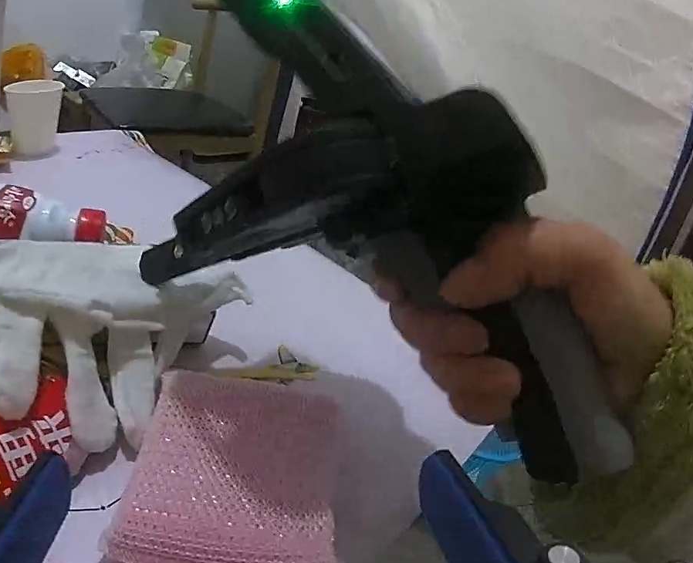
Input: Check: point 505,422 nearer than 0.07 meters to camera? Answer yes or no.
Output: No
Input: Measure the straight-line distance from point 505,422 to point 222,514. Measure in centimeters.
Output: 10.4 centimeters
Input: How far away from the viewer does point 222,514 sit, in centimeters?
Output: 14.6 centimeters
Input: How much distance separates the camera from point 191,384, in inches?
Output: 7.9 inches
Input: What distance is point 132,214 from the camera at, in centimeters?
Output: 38.8 centimeters
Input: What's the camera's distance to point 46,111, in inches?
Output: 17.1 inches
